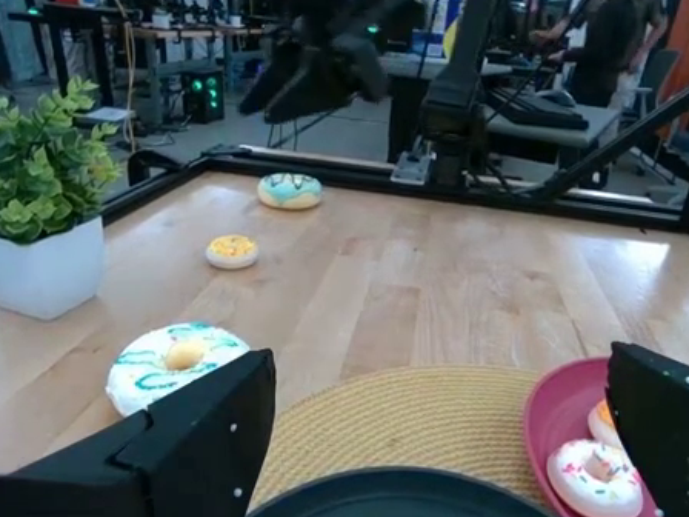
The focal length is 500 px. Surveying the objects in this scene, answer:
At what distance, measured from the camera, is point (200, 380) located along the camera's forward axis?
8.9 cm

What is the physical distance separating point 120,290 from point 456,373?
0.298 meters

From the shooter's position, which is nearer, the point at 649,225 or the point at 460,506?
the point at 460,506

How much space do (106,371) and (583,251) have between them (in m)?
0.526

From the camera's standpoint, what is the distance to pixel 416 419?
31.6 cm

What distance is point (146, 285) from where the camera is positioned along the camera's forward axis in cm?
46.4

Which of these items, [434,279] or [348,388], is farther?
[434,279]

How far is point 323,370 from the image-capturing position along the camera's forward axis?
366 mm

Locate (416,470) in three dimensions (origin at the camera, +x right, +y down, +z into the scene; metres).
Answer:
(0.036, 0.106, 0.243)

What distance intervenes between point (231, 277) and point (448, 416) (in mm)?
255

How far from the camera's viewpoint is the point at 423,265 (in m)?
0.531

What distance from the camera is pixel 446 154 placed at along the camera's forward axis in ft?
2.369

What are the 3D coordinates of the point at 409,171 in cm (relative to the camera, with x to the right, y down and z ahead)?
(10.4, -13.6, 77.9)

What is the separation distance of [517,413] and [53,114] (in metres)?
0.379

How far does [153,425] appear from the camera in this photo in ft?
0.236

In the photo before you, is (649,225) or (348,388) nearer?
(348,388)

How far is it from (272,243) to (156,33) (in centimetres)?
362.8

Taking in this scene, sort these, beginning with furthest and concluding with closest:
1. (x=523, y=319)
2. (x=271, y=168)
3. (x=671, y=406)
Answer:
(x=271, y=168) > (x=523, y=319) > (x=671, y=406)

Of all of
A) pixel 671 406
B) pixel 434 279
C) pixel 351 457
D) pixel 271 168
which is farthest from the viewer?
pixel 271 168

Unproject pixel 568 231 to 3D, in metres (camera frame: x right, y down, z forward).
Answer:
(0.305, -0.037, 0.653)

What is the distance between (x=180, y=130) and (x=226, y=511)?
12.880ft

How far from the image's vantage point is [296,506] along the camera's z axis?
0.761ft

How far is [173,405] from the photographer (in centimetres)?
7.9
